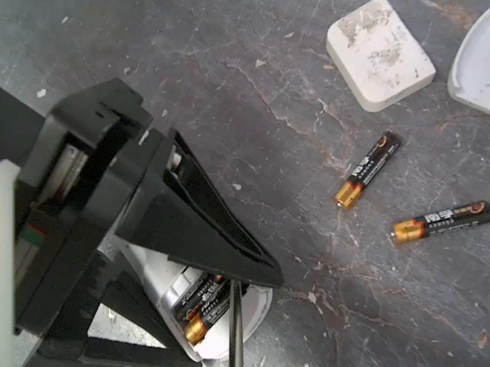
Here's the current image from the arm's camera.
1. Assuming grippers parked at each side edge of the image and the closer one picks things up, will the left gripper pick up the scuffed flat cover near column 380, row 53?
No
2. Suppose the scuffed flat cover near column 380, row 53 and a cup placed at the exact middle of the image trade positions. Which way does the scuffed flat cover near column 380, row 53 travel, right or left?
Left
